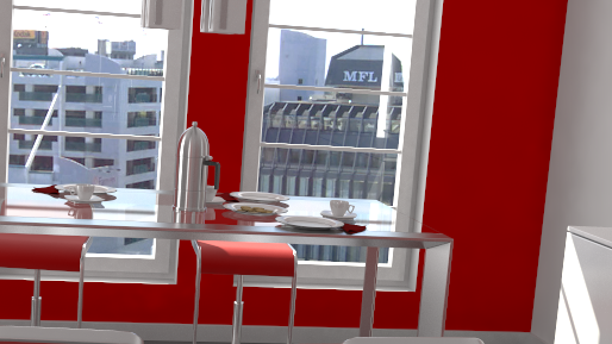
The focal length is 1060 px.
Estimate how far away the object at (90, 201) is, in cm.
345.2
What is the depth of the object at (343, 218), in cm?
348.2
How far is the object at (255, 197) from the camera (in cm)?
377.2
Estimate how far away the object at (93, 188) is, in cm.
366.2
